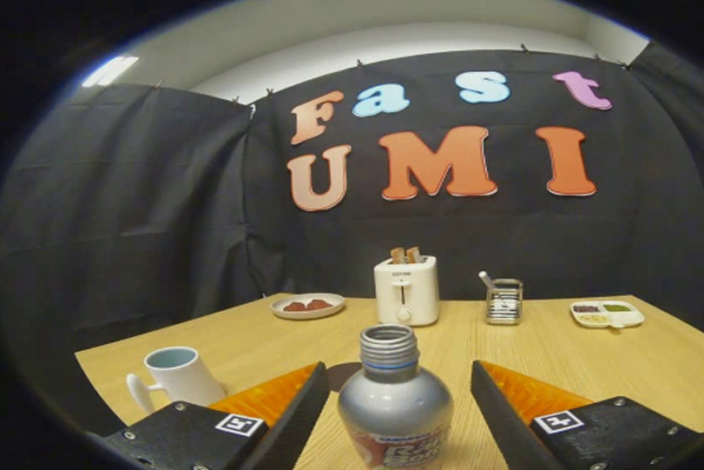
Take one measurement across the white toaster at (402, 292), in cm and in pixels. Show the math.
Real size ≈ 13.4 cm
Edge pixels: (376, 295), (438, 289)
Apparent size = √((438 - 376)² + (295 - 289)²) = 62 px
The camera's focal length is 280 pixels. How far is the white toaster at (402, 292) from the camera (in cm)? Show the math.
Depth = focal length · real size / apparent size = 280 · 13.4 / 62 = 60.5 cm
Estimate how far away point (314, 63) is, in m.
0.966
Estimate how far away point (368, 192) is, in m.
0.950
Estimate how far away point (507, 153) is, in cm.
76.7
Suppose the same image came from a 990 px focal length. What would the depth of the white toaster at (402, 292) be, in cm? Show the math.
Depth = focal length · real size / apparent size = 990 · 13.4 / 62 = 214.0 cm
